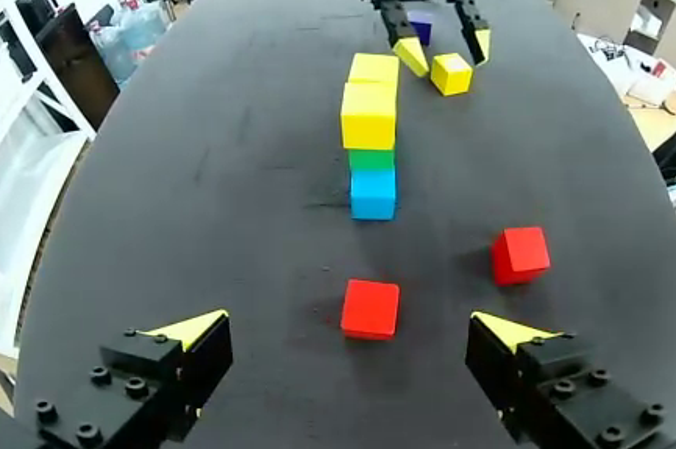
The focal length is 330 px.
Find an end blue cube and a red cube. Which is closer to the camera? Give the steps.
End blue cube: pixel (372, 186), depth ≈ 22.2 cm
Red cube: pixel (372, 303), depth ≈ 18.1 cm
Depths: 18.1 < 22.2
Closer to the camera: red cube
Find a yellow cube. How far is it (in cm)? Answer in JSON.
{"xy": [451, 72], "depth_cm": 28.9}
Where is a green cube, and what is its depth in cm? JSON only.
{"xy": [361, 158], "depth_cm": 21.6}
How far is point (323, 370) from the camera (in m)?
0.186
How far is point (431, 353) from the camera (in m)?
0.189
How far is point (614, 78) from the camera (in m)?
1.338
